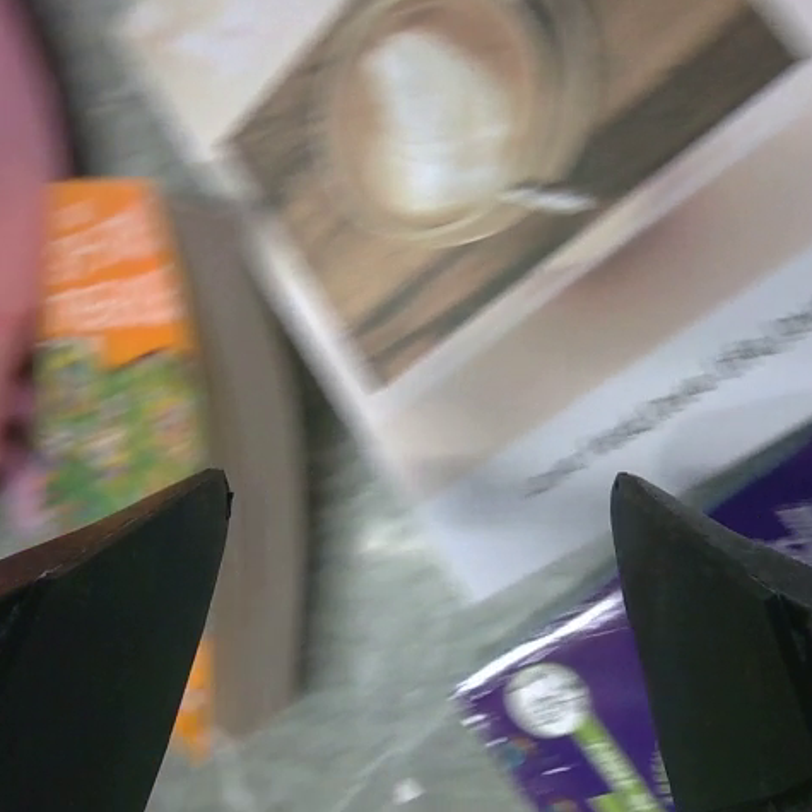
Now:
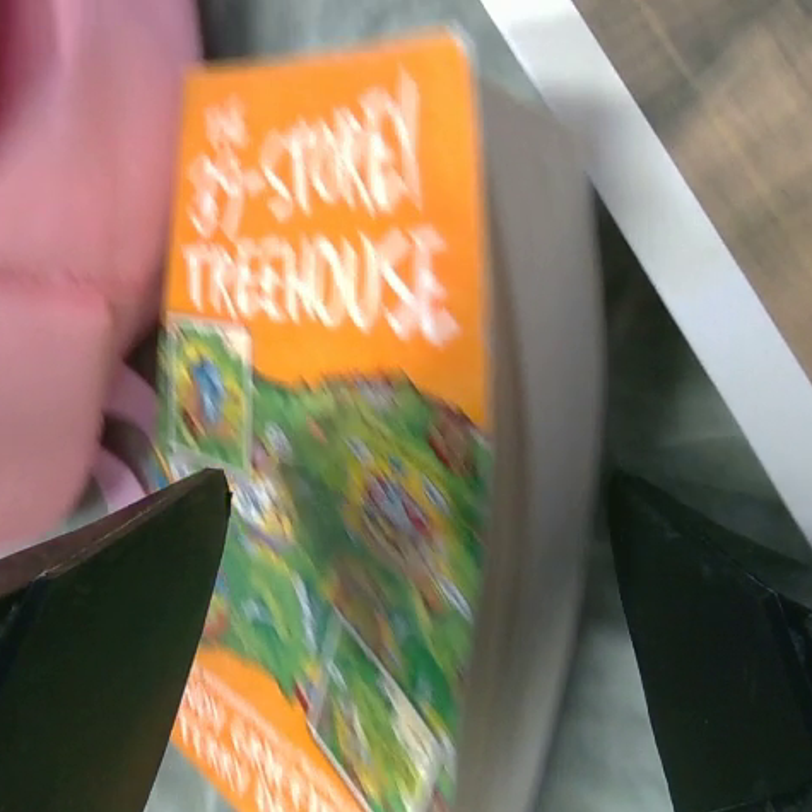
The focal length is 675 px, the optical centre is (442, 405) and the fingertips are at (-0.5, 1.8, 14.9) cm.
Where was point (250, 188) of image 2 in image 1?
[89, 252]
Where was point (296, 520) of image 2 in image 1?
[130, 450]
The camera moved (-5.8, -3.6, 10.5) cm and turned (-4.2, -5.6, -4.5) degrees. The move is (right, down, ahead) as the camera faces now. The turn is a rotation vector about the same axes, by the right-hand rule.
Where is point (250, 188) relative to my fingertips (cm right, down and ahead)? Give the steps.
Match in image 1: (89, 252)
Lens distortion: small
Without the rotation = (89, 252) rotated by (4.2, 5.6, 4.5) degrees = (177, 183)
Shift in x = 177 - 250 = -73 px
Pixels from centre = 177 - 442 = -265 px
Depth = (focal length * move right - pixels from centre * move ahead) / shift = (675 * (-5.8) - (-265) * 10.5) / (-73) = (-3915 - (-2782.5)) / (-73) = -1132.5 / (-73) = 15.5 cm
Right of the camera = (x - centre x) * depth / focal length = (250 - 442) * 15.5 / 675 = -4.4 cm
Down from the camera = (y - centre y) * depth / focal length = (188 - 405) * 15.5 / 675 = -5.0 cm
Offset = (right, down, depth) - fingertips = (-4.4, -5.0, 15.5) - (-0.5, 1.8, 14.9) = (-3.9, -6.8, 0.6) cm
Would closing now pinch that exact spot? no
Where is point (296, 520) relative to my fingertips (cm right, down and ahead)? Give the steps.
Match in image 1: (130, 450)
Lens distortion: small
Without the rotation = (130, 450) rotated by (4.2, 5.6, 4.5) degrees = (207, 379)
Shift in y = 379 - 520 = -141 px
Pixels from centre = 379 - 405 = -26 px
Depth = (focal length * move down - pixels from centre * move ahead) / shift = (675 * (-3.6) - (-26) * 10.5) / (-141) = (-2430 - (-273)) / (-141) = -2157 / (-141) = 15.3 cm
Right of the camera = (x - centre x) * depth / focal length = (296 - 442) * 15.3 / 675 = -3.3 cm
Down from the camera = (y - centre y) * depth / focal length = (520 - 405) * 15.3 / 675 = 2.6 cm
Offset = (right, down, depth) - fingertips = (-3.3, 2.6, 15.3) - (-0.5, 1.8, 14.9) = (-2.8, 0.8, 0.4) cm
Would closing now pinch that exact spot? maybe
